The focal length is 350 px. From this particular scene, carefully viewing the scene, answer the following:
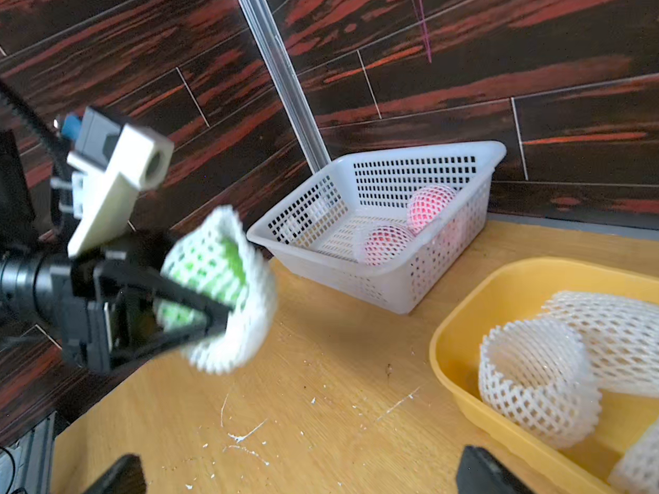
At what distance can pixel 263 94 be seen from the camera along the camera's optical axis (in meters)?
0.776

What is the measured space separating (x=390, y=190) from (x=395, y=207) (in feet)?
0.097

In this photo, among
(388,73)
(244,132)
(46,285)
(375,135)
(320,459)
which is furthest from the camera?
(244,132)

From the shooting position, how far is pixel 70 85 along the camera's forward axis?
1.862 feet

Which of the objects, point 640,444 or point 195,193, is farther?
point 195,193

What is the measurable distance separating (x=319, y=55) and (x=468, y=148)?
329 millimetres

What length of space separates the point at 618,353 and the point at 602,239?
211 millimetres

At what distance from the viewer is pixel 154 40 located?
63.3 centimetres

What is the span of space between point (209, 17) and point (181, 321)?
67.7 cm

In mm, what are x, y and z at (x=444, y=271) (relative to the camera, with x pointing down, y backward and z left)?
(32, -481, -149)

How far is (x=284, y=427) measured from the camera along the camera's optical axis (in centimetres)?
39.4

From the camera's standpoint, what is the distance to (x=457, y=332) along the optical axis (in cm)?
34.2

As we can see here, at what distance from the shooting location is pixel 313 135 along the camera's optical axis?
0.829 m

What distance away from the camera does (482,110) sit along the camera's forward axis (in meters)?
0.500

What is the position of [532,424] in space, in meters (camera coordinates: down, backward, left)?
(0.114, -0.250, -0.137)

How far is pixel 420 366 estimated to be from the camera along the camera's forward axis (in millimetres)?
389

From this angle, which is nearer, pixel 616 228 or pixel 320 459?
pixel 320 459

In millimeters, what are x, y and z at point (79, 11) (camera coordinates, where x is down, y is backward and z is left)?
(-362, -562, 415)

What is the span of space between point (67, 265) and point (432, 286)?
0.401 meters

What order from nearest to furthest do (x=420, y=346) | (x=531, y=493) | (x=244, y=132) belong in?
1. (x=531, y=493)
2. (x=420, y=346)
3. (x=244, y=132)

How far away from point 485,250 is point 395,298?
0.157 metres

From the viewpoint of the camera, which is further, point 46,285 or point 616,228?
point 616,228

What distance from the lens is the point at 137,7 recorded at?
2.004 feet
